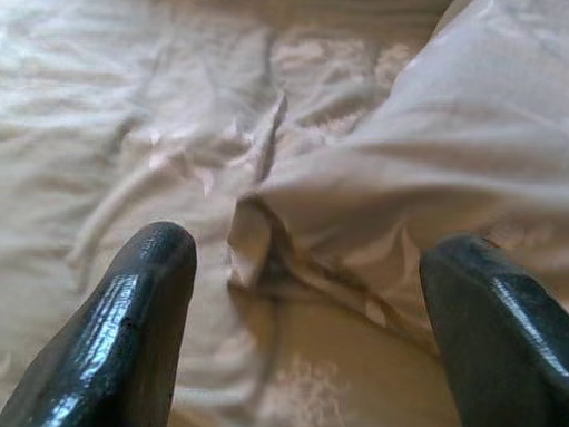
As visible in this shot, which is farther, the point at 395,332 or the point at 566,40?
the point at 566,40

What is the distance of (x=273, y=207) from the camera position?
11.70 inches

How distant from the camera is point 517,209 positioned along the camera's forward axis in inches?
10.03

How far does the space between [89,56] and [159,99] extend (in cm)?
11.7

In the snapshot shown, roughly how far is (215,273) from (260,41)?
0.360 m

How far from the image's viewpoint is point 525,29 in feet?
1.456

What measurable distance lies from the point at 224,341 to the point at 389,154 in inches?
6.50

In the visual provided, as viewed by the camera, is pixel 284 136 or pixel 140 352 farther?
pixel 284 136

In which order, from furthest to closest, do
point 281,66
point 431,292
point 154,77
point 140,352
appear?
point 281,66 → point 154,77 → point 431,292 → point 140,352

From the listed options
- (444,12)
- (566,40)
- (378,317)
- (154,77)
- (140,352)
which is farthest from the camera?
(444,12)

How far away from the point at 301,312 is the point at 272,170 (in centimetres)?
14.9

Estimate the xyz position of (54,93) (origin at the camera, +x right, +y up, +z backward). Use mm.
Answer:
(-237, 123, -458)

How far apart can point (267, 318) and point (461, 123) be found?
19.3 cm

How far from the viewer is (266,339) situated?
30.7cm

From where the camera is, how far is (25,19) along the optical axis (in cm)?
54.6

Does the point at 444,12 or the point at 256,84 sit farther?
the point at 444,12

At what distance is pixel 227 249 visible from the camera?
0.354 metres

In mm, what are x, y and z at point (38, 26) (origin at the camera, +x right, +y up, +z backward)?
(-298, 227, -542)

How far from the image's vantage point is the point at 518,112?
33.1cm

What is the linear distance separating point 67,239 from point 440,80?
1.067 ft

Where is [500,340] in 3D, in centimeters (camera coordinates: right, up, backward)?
(3.4, -2.0, -7.0)

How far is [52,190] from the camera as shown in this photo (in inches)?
14.66

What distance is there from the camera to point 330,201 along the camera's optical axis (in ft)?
0.923
